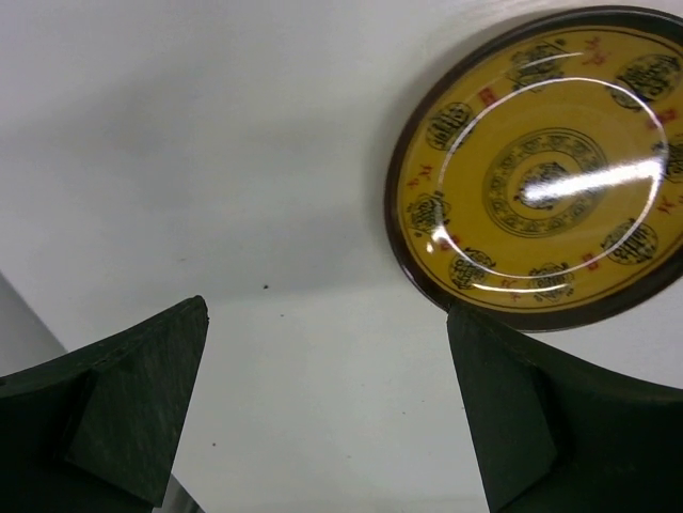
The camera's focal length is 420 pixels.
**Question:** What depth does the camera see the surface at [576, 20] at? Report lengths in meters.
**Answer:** 0.154 meters

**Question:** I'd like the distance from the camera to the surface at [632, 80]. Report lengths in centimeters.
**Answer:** 16.6 centimeters

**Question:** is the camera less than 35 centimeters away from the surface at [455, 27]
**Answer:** yes

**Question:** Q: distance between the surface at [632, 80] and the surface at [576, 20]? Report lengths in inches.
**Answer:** 1.4 inches

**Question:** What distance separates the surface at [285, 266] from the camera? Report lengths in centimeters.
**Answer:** 24.1 centimeters

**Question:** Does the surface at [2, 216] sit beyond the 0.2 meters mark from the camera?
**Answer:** yes

